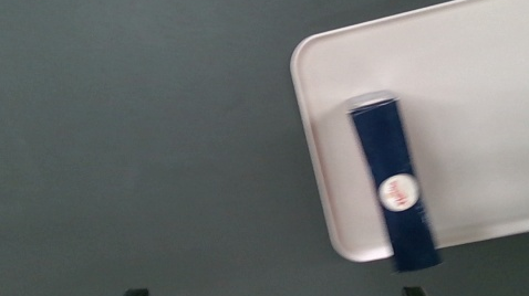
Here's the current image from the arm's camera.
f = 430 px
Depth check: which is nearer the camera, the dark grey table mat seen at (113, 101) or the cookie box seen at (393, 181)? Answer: the cookie box
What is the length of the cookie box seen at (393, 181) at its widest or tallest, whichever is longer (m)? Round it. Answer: 0.18 m
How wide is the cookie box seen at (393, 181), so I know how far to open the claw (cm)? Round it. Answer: 4 cm
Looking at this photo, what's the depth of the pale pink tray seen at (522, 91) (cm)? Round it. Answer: 44 cm
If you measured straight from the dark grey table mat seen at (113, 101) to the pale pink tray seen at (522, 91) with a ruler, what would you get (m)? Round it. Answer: 0.43 m
